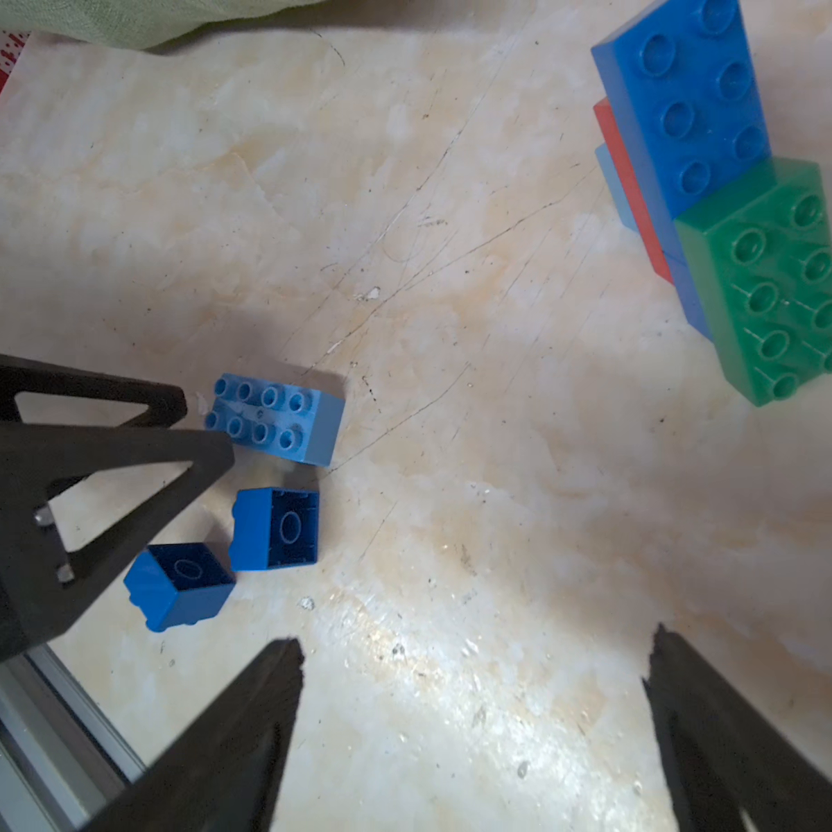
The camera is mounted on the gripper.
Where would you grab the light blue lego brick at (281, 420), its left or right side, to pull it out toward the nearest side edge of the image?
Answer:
left
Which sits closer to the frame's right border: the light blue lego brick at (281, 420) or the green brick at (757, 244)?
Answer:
the green brick
